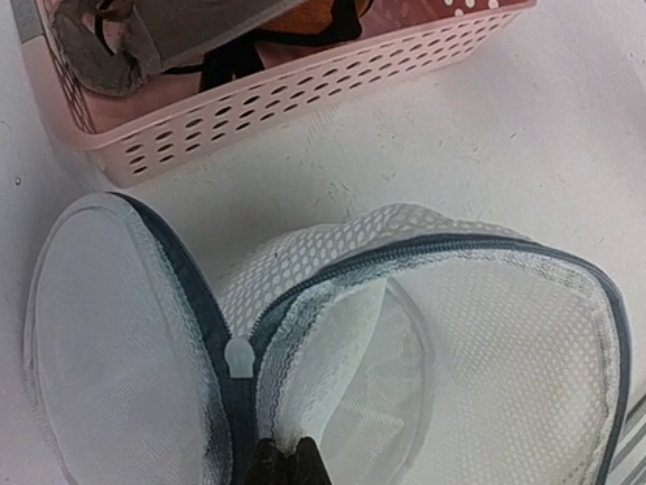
<question>Please verify whether the lens is less than 7 cm from the point at (296,430). Write 1 for yes and 0 for no.</question>
<answer>0</answer>
<question>So which is further, the point at (599,28) or the point at (378,59)?</question>
<answer>The point at (599,28).</answer>
<question>Answer this for the image: the point at (284,51) closer to the camera than the point at (569,168)? Write 1 for yes and 0 for no.</question>
<answer>1</answer>
<question>Which is closer to the camera if you compare the point at (310,312) and the point at (586,226)?</question>
<answer>The point at (310,312).</answer>
<question>What's the spatial distance between the point at (569,168) and the point at (284,51)?</question>
<answer>24.3 cm.</answer>
